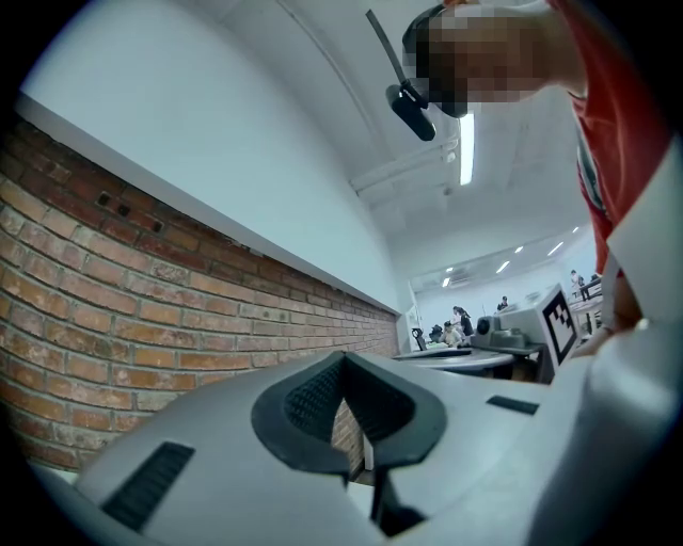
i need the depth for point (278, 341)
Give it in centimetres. Around 60.9 centimetres.
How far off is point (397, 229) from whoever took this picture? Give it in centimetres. Maybe 318.8 centimetres.
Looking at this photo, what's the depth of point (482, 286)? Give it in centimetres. Somewhere near 537.7 centimetres.
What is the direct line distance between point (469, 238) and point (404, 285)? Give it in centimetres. I'd say 152.4 centimetres.
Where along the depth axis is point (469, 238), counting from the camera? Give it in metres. Estimated at 2.495 metres.
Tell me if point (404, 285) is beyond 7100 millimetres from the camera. No.
